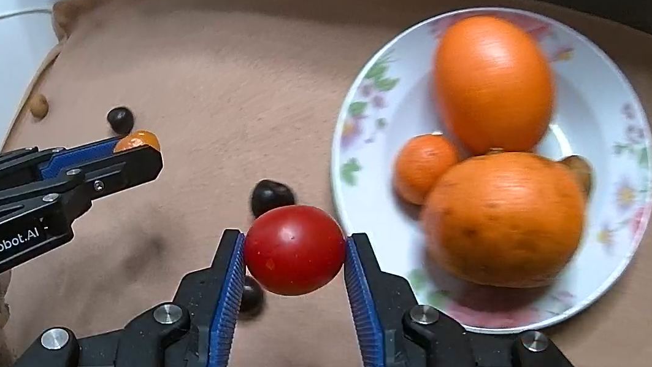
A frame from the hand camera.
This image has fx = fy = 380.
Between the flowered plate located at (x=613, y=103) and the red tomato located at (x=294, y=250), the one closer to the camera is the red tomato.
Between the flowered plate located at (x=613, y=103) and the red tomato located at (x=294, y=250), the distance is 0.191 m.
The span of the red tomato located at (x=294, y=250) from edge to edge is 0.030 m.
